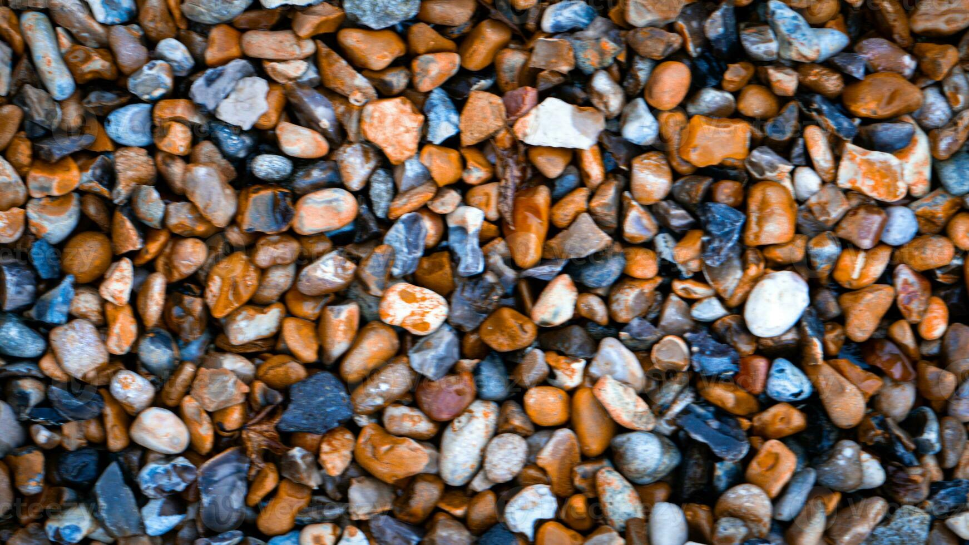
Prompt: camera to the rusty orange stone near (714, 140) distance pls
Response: Roughly 37.2 cm from the viewpoint.

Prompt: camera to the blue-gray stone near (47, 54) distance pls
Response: Roughly 36.6 cm from the viewpoint.

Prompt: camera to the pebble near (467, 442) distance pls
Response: Roughly 36.6 cm from the viewpoint.

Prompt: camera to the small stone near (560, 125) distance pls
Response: Roughly 37.3 cm from the viewpoint.

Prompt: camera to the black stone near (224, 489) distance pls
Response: Roughly 36.0 cm from the viewpoint.

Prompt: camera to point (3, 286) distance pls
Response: Roughly 36.4 cm from the viewpoint.

